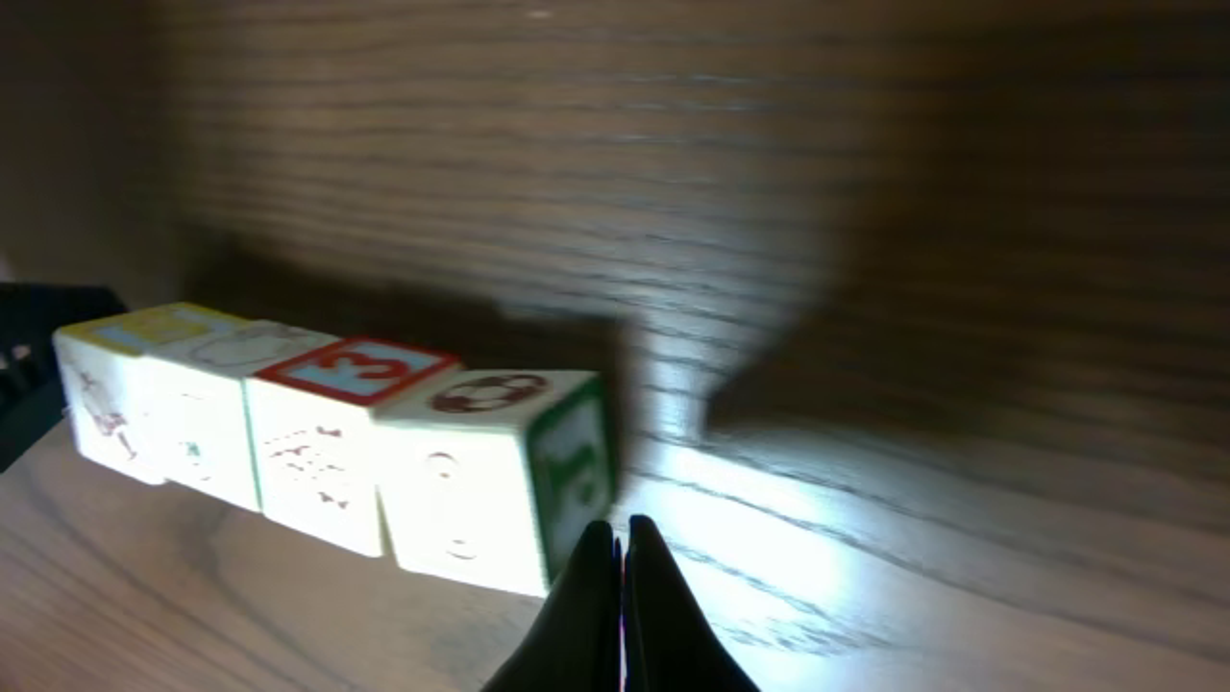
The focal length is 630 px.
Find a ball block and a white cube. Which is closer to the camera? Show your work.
Ball block: pixel (198, 368), depth ~ 12.0 cm
White cube: pixel (496, 481), depth ~ 9.5 cm
Compare the depths: 9.5 < 12.0
Closer: white cube
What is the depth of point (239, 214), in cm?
14.5
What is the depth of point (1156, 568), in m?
0.090
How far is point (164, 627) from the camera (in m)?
0.214
